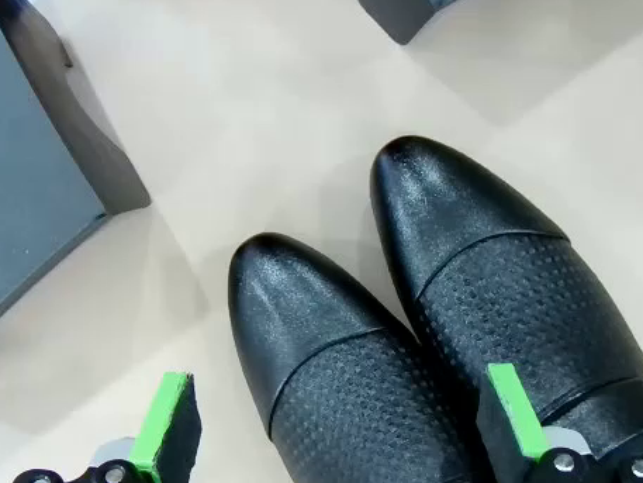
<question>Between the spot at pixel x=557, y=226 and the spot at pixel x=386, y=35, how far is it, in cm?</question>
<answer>~13.9 cm.</answer>
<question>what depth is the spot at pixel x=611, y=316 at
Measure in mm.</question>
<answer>~189 mm.</answer>
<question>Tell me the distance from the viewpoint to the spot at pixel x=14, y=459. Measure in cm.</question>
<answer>~27.0 cm.</answer>
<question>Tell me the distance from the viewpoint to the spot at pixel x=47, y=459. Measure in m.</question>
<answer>~0.266 m.</answer>
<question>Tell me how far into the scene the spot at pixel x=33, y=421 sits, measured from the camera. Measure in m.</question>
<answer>~0.270 m.</answer>
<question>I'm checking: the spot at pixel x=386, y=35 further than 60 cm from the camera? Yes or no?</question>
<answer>No.</answer>
